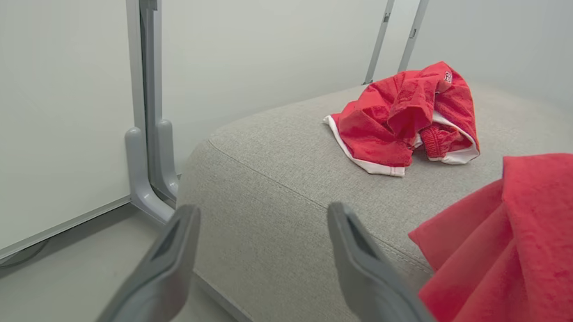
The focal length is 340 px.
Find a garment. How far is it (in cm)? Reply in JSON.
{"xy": [411, 110], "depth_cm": 37.4}
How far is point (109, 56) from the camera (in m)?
0.62
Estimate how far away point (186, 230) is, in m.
0.09
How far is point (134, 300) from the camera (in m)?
0.07
